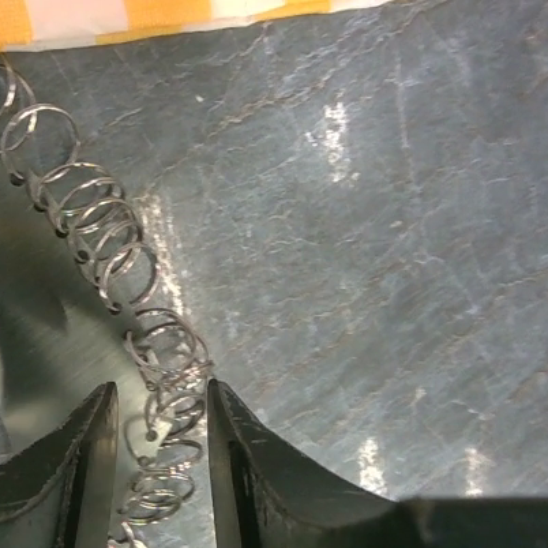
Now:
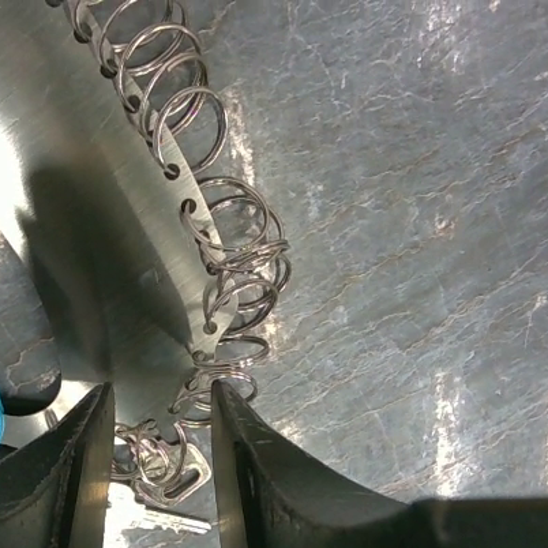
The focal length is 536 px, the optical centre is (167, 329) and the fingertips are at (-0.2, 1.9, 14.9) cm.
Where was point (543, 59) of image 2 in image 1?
[395, 212]
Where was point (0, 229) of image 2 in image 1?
out of view
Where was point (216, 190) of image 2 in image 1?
[151, 319]
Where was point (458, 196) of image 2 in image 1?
[346, 315]
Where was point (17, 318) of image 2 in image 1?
out of view
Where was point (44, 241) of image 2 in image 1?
[4, 370]
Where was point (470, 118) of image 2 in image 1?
[348, 255]
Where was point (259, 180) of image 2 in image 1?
[187, 310]
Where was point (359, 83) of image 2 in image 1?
[261, 233]
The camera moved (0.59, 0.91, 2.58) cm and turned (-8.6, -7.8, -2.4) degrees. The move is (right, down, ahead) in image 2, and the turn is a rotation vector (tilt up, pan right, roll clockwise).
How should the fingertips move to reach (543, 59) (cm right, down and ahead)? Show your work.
Match in image 1: (395, 212)
Lens distortion: small
Corrected for the turn = (395, 212) rotated by (8.6, 7.8, 2.4) degrees = (508, 124)
Shift in y = 124 - 59 = 65 px
Pixels from centre = 124 - 329 = -205 px
Depth = (focal length * move down - pixels from centre * move ahead) / shift = (536 * 0.91 - (-205) * 2.58) / 65 = (487.76 - (-528.9)) / 65 = 1016.66 / 65 = 15.6 cm
Right of the camera ≈ 11.1 cm
Down from the camera ≈ -7.9 cm
Offset = (right, down, depth) - fingertips = (11.1, -7.9, 15.6) - (-0.2, 1.9, 14.9) = (11.3, -9.8, 0.7) cm
Is that point where the fingertips would close? no
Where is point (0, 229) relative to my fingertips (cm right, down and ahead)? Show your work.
Match in image 1: out of view, so can't triangulate
Depth ≈ 14.1 cm
Right of the camera = (x - centre x) * depth / focal length = (0 - 167) * 14.1 / 536 = -4.4 cm
Down from the camera = (y - centre y) * depth / focal length = (229 - 329) * 14.1 / 536 = -2.6 cm
Offset = (right, down, depth) - fingertips = (-4.4, -2.6, 14.1) - (-0.2, 1.9, 14.9) = (-4.2, -4.5, -0.8) cm
Is that point where the fingertips would close? no
